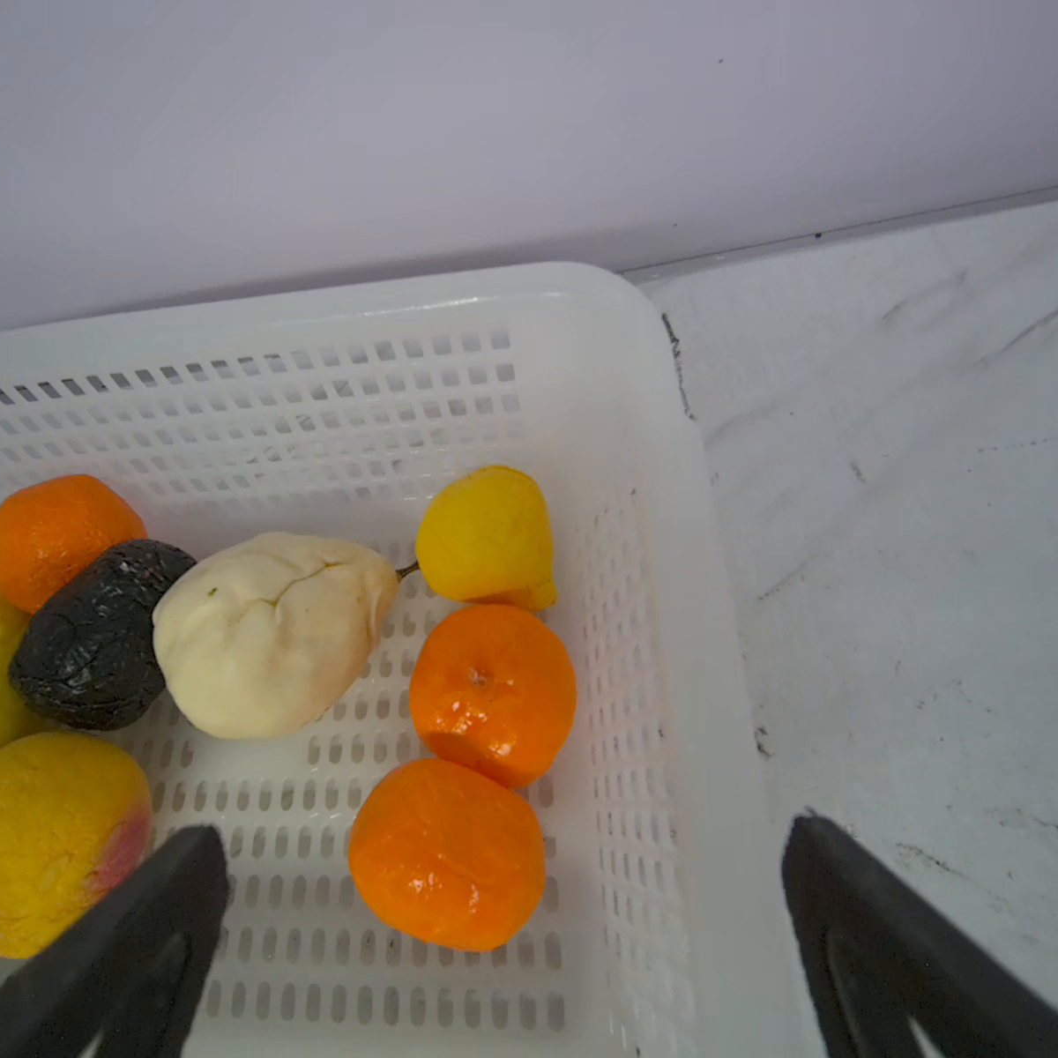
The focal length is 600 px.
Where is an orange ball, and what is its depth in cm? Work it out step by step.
Position in the image: (493, 692)
Edges: (419, 656), (573, 723)
Size in pixels = √((573 - 419)² + (723 - 656)²) = 168 px
Real size ≈ 5.8 cm
Distance from the camera = focal length × real size / size in pixels = 600 × 5.8 / 168 = 20.7 cm
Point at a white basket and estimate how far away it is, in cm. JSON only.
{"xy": [299, 413], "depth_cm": 23.9}
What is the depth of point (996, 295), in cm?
28.3
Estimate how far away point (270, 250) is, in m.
0.311
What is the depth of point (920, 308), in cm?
28.7
